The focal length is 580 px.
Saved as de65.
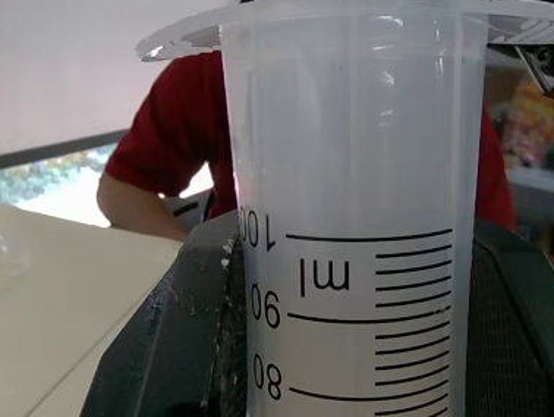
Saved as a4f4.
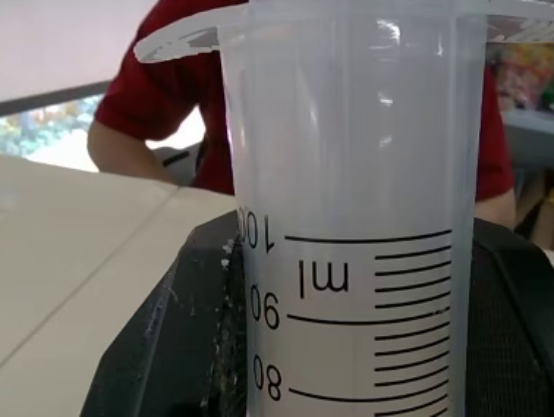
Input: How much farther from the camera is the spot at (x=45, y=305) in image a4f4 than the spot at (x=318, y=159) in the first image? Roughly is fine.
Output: 12 inches
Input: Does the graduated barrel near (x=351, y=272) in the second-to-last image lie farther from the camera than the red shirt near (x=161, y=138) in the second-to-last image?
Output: No
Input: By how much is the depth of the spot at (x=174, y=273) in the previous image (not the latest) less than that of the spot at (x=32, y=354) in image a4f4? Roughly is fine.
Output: 10 inches
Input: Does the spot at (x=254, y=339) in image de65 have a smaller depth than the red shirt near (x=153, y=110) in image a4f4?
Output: Yes
